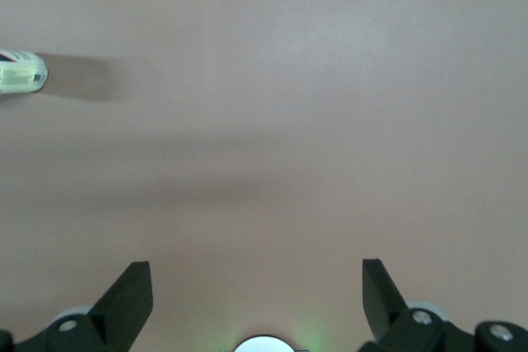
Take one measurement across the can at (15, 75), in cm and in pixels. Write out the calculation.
Real span ≈ 6.8 cm
Edge pixels: (15, 51), (15, 93)
Apparent span = 93 - 51 = 42 px
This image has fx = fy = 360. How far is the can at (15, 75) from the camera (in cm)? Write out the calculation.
Distance from the camera = focal length · real span / apparent span = 360 · 6.8 / 42 = 58.3 cm
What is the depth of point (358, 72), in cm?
65.9
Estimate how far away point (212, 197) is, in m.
0.701
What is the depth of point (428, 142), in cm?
68.0
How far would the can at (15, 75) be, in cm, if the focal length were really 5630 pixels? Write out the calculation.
Distance from the camera = focal length · real span / apparent span = 5630 · 6.8 / 42 = 911.5 cm
